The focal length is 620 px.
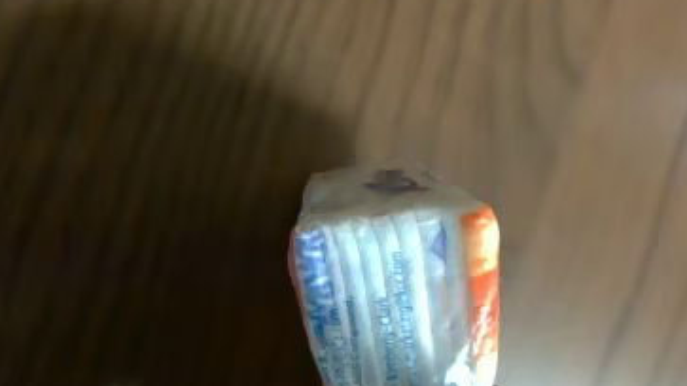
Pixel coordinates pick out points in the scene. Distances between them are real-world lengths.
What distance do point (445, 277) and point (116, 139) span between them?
67mm

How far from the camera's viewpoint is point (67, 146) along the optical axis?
0.107m

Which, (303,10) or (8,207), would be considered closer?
(8,207)

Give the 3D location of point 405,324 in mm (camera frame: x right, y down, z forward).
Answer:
(7, 15, 70)

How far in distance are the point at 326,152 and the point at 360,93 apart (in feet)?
0.049

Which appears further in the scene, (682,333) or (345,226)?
(682,333)

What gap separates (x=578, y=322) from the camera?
16.7 centimetres

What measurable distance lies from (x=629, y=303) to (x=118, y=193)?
0.146 meters

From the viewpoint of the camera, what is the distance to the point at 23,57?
104 mm

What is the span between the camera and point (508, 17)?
0.496ft

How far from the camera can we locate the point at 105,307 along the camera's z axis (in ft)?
0.360

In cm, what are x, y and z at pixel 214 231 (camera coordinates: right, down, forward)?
(-2.4, 0.7, 11.8)

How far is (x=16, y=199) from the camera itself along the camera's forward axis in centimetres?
10.3

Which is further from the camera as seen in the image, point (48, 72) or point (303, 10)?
point (303, 10)

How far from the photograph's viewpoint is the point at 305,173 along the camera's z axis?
0.127 meters

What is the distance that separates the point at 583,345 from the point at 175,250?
4.62 inches

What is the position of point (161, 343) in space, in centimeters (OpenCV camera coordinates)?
(-3.3, 2.7, 11.4)

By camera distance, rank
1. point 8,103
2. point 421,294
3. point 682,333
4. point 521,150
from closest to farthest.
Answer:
point 421,294 → point 8,103 → point 521,150 → point 682,333

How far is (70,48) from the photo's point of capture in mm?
107

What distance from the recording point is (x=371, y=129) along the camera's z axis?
13.4 cm

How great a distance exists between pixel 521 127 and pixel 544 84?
0.046 feet

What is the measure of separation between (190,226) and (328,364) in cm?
5.3

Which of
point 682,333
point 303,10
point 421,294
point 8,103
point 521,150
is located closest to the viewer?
point 421,294
